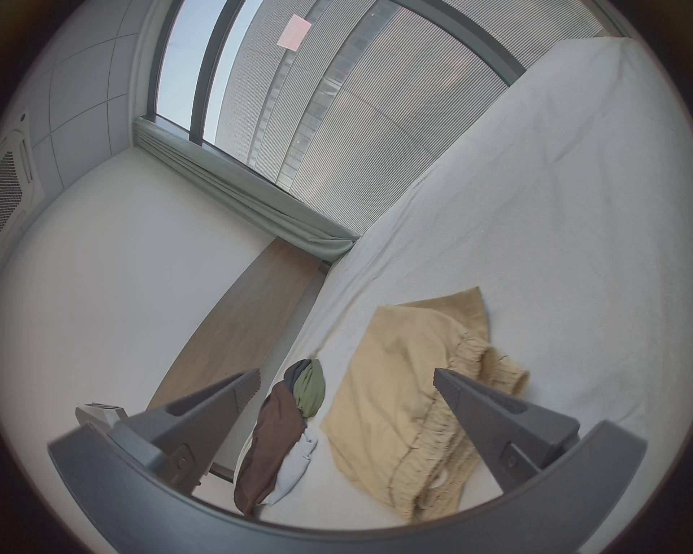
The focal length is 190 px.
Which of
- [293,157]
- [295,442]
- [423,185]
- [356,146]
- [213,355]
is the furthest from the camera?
[293,157]

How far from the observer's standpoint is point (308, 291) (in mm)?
1245

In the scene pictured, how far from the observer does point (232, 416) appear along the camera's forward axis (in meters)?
0.063

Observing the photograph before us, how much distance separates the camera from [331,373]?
0.420 metres

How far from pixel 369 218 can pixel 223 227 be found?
1038 mm

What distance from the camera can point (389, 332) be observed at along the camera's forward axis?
0.884 ft

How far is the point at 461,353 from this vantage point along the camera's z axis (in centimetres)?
13.6

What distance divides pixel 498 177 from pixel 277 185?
4.151 feet

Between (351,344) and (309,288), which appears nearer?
(351,344)

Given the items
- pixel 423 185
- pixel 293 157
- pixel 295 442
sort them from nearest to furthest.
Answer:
pixel 295 442
pixel 423 185
pixel 293 157

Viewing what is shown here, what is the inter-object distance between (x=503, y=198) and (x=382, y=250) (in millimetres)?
432

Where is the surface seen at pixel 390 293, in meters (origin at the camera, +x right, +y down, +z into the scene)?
(0.101, 0.034, 0.411)

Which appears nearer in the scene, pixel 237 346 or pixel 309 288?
pixel 237 346

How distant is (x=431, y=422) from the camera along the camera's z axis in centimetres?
11.8

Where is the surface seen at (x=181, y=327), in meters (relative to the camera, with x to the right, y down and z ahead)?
(-0.866, 0.258, 0.778)

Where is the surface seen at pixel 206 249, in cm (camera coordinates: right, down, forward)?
(-91.3, -18.8, 105.1)

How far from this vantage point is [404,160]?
88.2 cm

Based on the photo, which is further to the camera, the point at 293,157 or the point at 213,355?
the point at 293,157

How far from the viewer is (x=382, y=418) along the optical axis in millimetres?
164

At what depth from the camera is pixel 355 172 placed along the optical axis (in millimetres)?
1000

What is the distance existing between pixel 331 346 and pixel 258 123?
4.422 ft

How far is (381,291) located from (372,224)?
0.712 meters

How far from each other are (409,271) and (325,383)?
1.085ft
